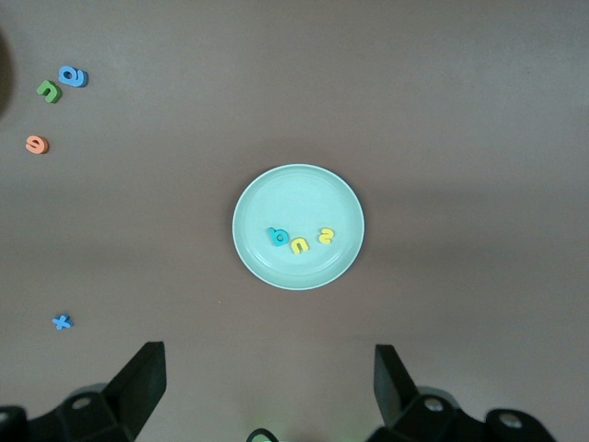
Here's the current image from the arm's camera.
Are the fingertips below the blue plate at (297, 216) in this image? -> Yep.
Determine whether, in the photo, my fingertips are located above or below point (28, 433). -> In the photo, the fingertips are above point (28, 433).
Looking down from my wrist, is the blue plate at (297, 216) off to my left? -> Nope
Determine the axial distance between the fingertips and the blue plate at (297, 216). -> Around 39.5 cm to go.
